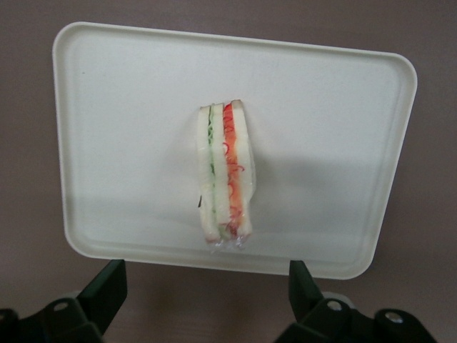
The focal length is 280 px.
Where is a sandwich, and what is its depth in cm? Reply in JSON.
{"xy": [225, 171], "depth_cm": 25.3}
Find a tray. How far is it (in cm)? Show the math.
Location: (128, 143)
Edge pixels: (57, 137), (396, 170)
Apparent span = √((396 − 57)² + (170 − 137)²) = 341 px
Real span ≈ 38.6 cm
Depth = focal length × real span ÷ apparent span = 280 × 38.6 ÷ 341 = 31.7 cm
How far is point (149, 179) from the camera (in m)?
0.32
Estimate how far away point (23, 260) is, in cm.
35.6
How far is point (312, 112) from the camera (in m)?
0.30
